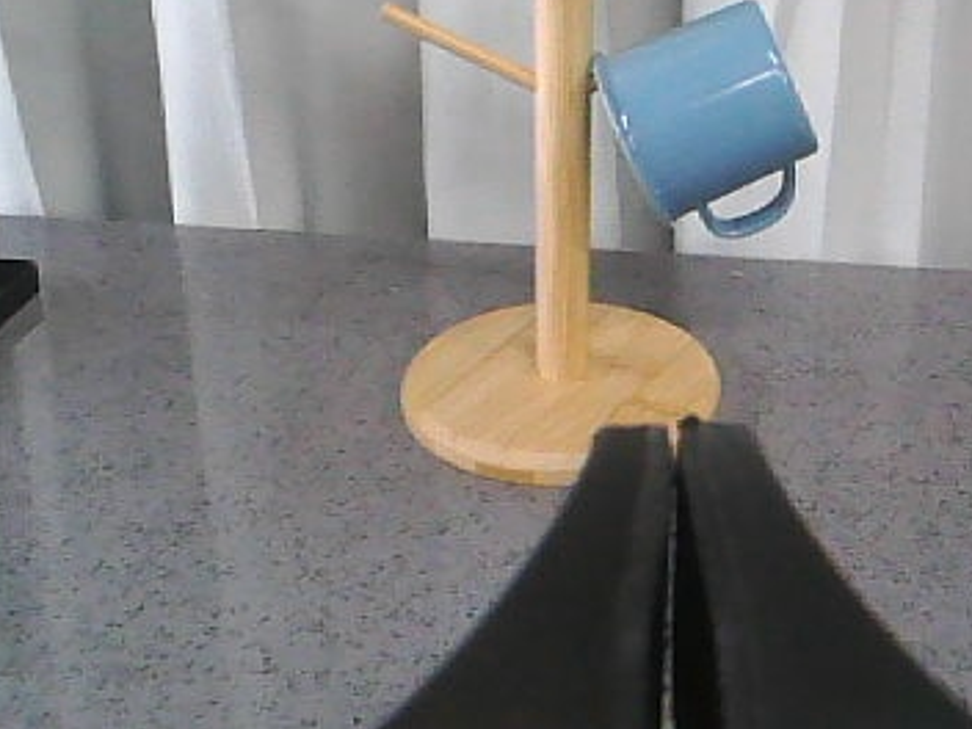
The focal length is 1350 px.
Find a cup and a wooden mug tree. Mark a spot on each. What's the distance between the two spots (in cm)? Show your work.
Cup: at (705, 109), depth ≈ 49.4 cm
Wooden mug tree: at (506, 393), depth ≈ 54.6 cm
Offset across the image ≈ 13.7 cm
Depth offset = 54.6 − 49.4 = 5.2 cm
Total distance = √(offset across the image² + depth offset²) = √(13.7² + 5.2²) = 14.7 cm
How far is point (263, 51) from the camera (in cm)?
68.7
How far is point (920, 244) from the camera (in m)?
0.698
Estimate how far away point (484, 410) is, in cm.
53.5
